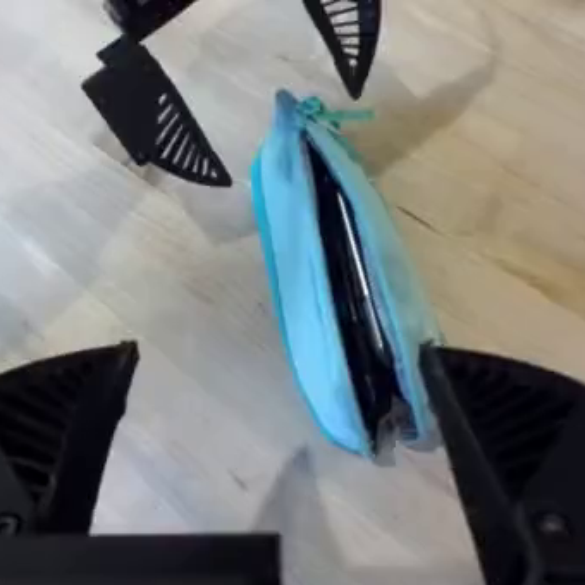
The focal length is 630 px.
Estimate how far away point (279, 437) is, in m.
0.400
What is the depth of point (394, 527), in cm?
37.0
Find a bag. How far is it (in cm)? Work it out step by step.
Location: (355, 312)
Edge pixels: (275, 100), (396, 433)
Apparent span = √((396 − 275)² + (433 − 100)²) = 354 px
Real span ≈ 21.1 cm
Depth = focal length × real span / apparent span = 630 × 21.1 / 354 = 37.6 cm
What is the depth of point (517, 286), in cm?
40.4
